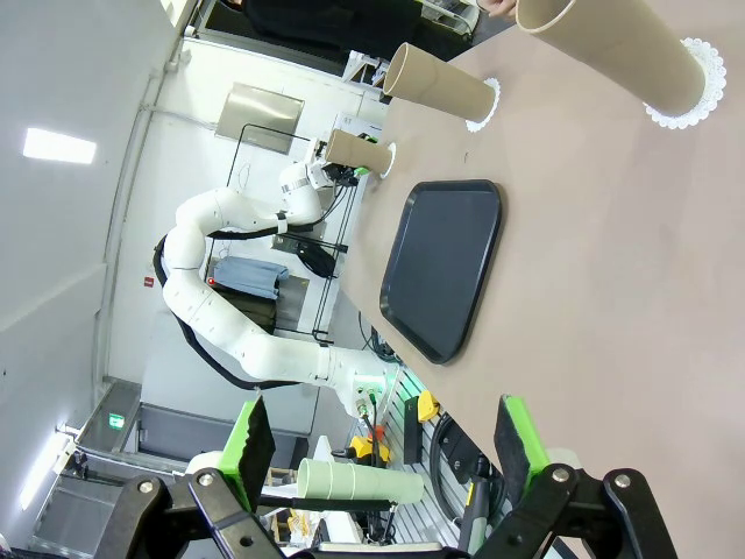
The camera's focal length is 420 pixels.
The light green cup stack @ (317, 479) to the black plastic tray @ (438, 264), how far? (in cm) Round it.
45 cm
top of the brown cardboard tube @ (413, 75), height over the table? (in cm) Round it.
16 cm
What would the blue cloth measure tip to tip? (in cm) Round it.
63 cm
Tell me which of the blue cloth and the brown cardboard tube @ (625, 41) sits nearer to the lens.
The brown cardboard tube
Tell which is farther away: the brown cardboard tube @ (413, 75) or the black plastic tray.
The black plastic tray
